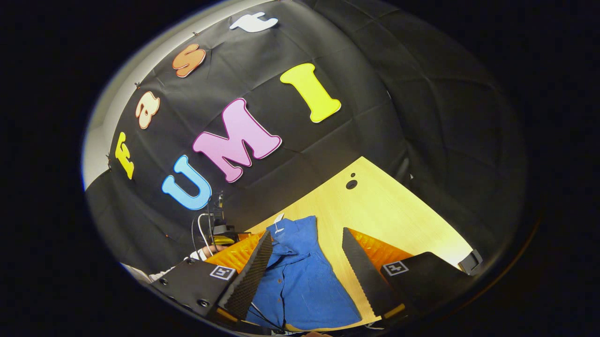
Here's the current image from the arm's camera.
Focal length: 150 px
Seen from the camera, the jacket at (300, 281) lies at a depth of 369 millimetres.
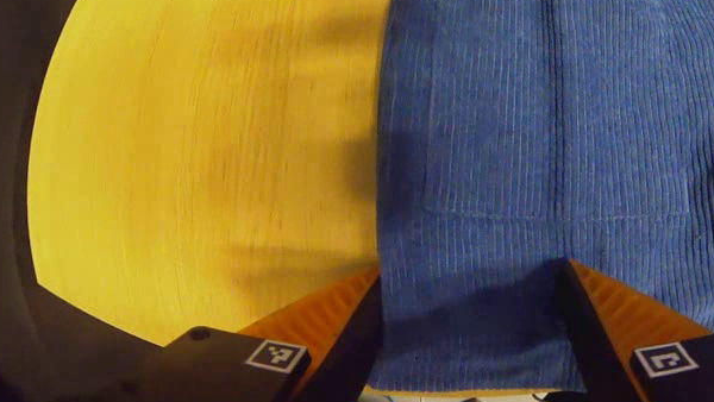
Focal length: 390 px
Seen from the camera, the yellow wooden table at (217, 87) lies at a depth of 204 millimetres.
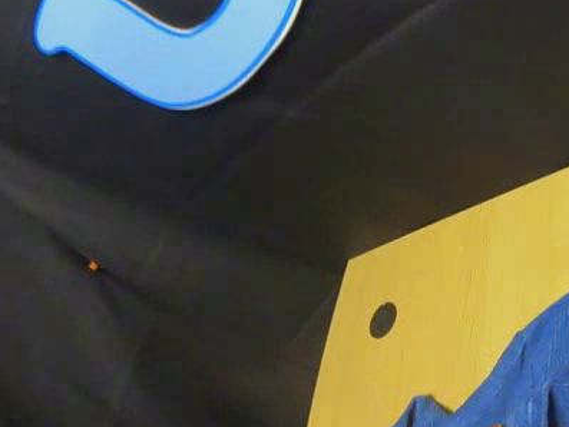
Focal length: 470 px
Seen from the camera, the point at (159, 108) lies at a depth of 548 millimetres.
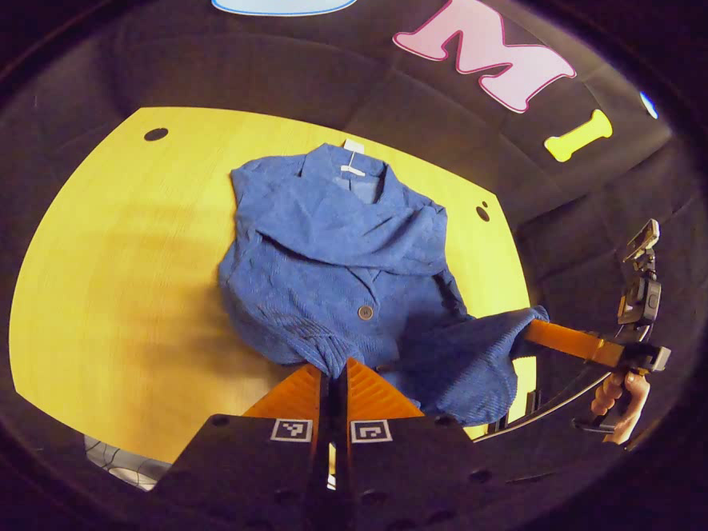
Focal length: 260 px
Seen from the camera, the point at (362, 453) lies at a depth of 59 millimetres.
